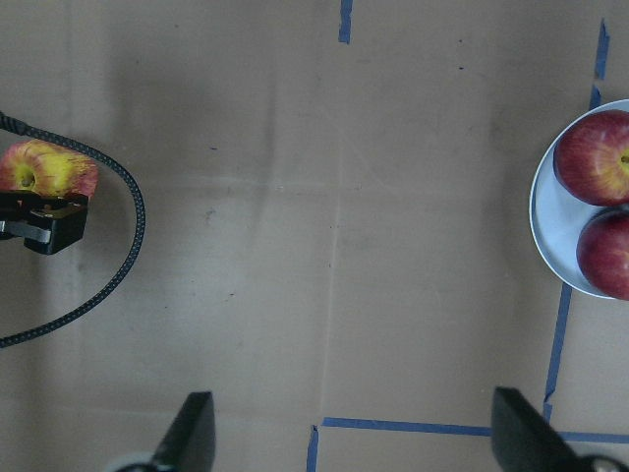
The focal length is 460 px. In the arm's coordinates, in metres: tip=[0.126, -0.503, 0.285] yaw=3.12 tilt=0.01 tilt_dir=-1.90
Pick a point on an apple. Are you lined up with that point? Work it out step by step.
Apple: at (591, 162)
Going straight down, the gripper lands at: (330, 271)
Offset right in the picture ≈ 0.205 m
Offset up in the picture ≈ 0.094 m
Picture right, in the arm's axes = (cos(yaw), sin(yaw)) = (cos(3.12), sin(3.12)) = (-1.000, 0.022)
Picture up, in the arm's axes = (-sin(yaw), cos(yaw)) = (-0.022, -1.000)
Move = offset right · picture right + offset up · picture up = 0.205 · (-1.000, 0.022) + 0.094 · (-0.022, -1.000) = (-0.207, -0.089) m
New position = tip + move = (0.126, -0.503) + (-0.207, -0.089) = (-0.081, -0.592) m
Distance to move = √((-0.207)² + (-0.089)²) = 0.225 m
Lined up (within 0.02 m)? 0.225 ≥ 0.02, so no
